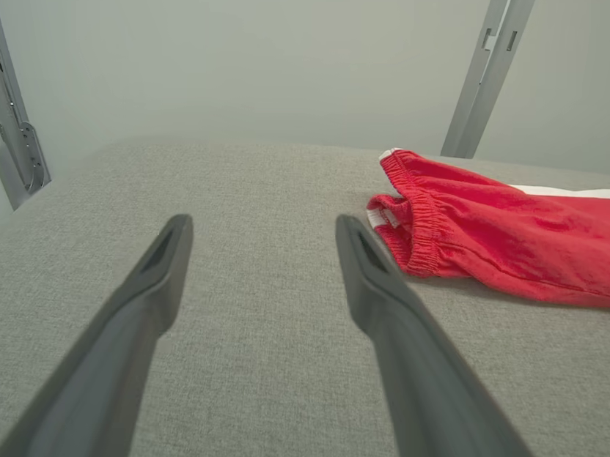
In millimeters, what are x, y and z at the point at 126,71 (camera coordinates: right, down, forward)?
(-379, -338, 696)

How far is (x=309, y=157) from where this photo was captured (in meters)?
0.455

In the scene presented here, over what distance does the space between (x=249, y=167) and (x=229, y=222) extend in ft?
0.366

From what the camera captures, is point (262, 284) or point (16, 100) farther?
point (16, 100)

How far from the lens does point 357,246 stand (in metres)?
0.094

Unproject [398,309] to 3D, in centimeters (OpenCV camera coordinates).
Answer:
(1.9, 1.6, 7.8)

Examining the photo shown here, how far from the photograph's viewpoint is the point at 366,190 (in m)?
0.388

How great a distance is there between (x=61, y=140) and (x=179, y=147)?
559mm

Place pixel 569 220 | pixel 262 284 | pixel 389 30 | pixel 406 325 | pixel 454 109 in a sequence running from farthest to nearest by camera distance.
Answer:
pixel 454 109 → pixel 389 30 → pixel 569 220 → pixel 262 284 → pixel 406 325

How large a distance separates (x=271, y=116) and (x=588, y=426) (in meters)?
0.686

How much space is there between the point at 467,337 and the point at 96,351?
0.246 meters

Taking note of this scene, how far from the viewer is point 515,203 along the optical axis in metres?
0.309

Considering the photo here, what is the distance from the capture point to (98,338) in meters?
0.062

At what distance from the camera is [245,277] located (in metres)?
0.271

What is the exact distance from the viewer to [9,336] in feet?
0.695

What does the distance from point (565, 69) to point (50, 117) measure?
109.8cm

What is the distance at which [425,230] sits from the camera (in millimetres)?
279

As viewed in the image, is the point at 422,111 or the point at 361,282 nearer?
the point at 361,282

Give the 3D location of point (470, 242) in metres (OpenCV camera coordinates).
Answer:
(0.118, 0.009, 0.277)

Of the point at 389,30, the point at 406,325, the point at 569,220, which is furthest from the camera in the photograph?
the point at 389,30

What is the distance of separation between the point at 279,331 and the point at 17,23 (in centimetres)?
85.4

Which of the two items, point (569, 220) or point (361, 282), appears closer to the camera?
point (361, 282)

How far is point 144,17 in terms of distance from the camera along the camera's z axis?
0.635 metres
